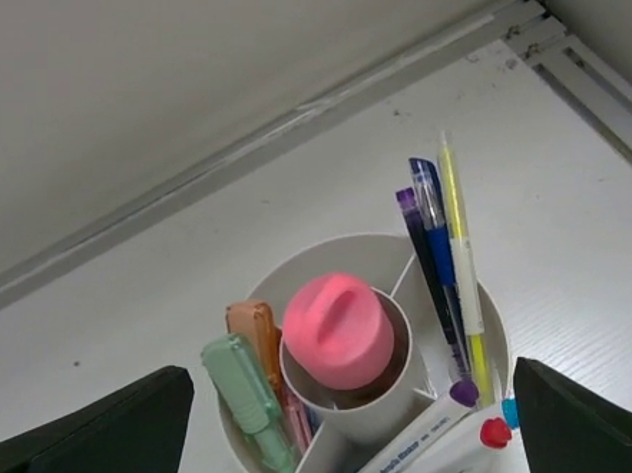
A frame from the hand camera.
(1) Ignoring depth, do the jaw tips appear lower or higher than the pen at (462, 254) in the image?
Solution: Lower.
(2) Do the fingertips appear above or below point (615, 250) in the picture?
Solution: Below.
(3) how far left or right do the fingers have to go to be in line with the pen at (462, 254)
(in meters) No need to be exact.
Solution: Right 0.05 m.
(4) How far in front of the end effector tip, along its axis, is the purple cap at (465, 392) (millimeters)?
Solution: 46 mm.
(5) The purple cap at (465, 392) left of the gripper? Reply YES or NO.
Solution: NO.
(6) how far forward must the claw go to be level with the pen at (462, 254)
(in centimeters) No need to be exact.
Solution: 11 cm.
